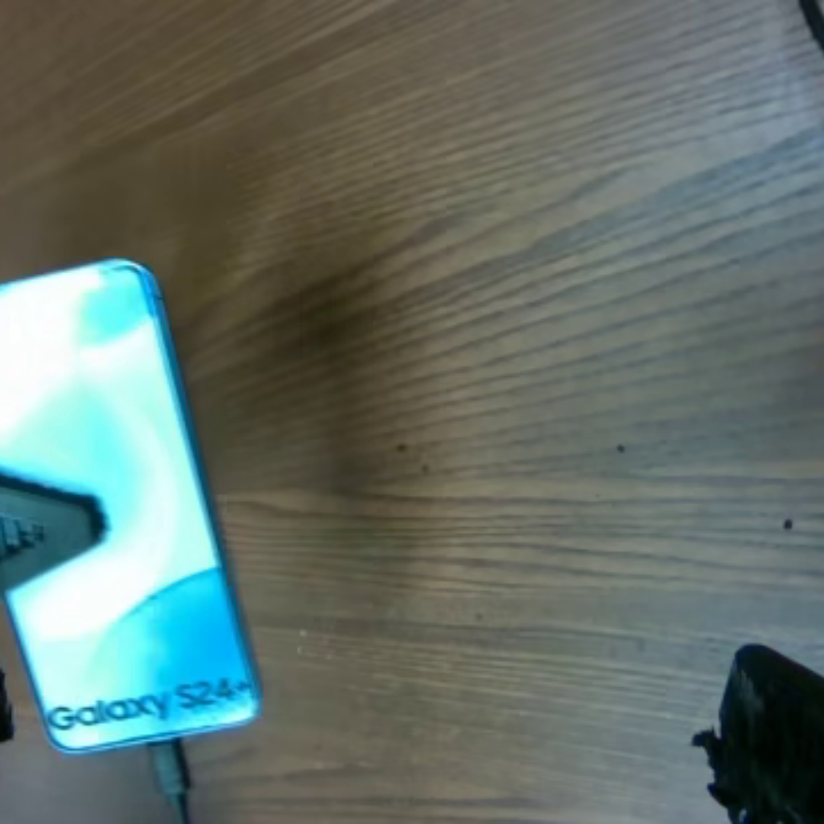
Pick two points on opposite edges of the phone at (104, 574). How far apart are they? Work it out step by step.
Real span ≈ 15.7 cm
Opposite edges: (29, 278), (146, 740)
Span in the image = √((146 - 29)² + (740 - 278)²) = 477 px
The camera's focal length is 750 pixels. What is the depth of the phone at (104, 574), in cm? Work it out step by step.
Distance from the camera = focal length · real span / span in the image = 750 · 15.7 / 477 = 24.7 cm
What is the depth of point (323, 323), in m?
0.372
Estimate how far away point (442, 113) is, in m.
0.318
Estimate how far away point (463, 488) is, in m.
0.348
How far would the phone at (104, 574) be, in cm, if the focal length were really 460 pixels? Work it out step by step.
Distance from the camera = focal length · real span / span in the image = 460 · 15.7 / 477 = 15.1 cm
